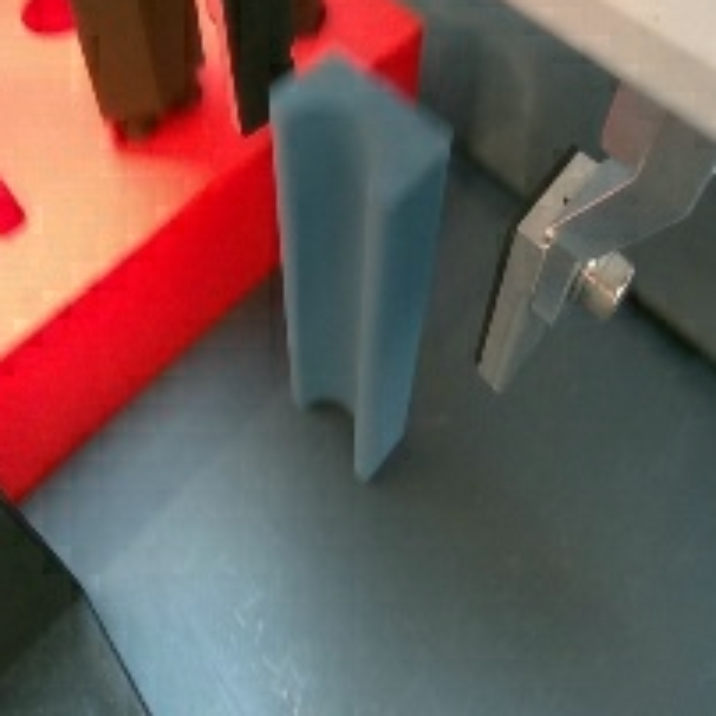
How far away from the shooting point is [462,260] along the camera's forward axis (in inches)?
9.47

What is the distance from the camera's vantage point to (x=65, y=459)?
193mm

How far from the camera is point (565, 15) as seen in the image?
0.231 feet

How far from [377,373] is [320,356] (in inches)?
1.45

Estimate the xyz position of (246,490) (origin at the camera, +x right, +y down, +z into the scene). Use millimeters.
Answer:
(-39, 34, 192)

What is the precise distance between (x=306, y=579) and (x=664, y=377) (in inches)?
5.89

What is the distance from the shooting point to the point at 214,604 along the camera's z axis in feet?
0.575

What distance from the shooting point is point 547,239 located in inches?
4.19

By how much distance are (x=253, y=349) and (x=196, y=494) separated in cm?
4.8

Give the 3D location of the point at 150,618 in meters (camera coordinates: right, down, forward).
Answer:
(-0.065, 0.061, 0.173)

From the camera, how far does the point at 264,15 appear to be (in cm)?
13.1

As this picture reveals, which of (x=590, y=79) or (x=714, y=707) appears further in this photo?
(x=590, y=79)

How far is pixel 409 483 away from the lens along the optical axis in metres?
0.195

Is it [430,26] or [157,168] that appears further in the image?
[430,26]

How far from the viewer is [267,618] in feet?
0.572

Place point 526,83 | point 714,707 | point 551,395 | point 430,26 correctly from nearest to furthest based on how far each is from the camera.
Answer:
point 714,707 < point 551,395 < point 526,83 < point 430,26

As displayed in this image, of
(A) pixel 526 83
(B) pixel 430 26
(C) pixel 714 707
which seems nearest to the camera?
(C) pixel 714 707

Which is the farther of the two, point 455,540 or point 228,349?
point 228,349

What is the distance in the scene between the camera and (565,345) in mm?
223

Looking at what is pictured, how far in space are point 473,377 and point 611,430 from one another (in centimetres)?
5.2

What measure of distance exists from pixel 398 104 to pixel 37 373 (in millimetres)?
123

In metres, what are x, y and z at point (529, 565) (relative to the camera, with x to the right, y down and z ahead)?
(0.056, 0.051, 0.185)

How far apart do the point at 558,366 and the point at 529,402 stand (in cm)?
1.8
